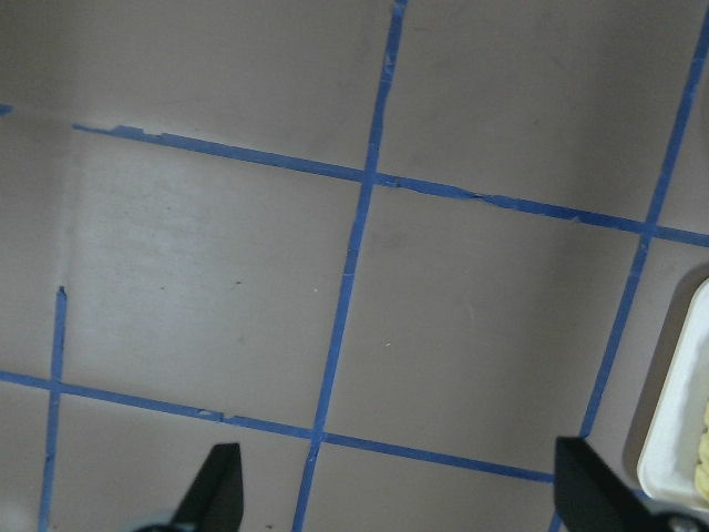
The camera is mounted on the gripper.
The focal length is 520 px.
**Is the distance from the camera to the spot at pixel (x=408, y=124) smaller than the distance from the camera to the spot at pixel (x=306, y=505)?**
Yes

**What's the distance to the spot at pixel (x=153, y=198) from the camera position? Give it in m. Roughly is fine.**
0.44m

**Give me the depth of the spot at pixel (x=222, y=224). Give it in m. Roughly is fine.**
0.44m

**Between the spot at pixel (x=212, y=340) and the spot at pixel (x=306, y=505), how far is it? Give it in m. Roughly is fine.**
0.18m

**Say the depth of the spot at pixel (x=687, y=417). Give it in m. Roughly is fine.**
0.46m

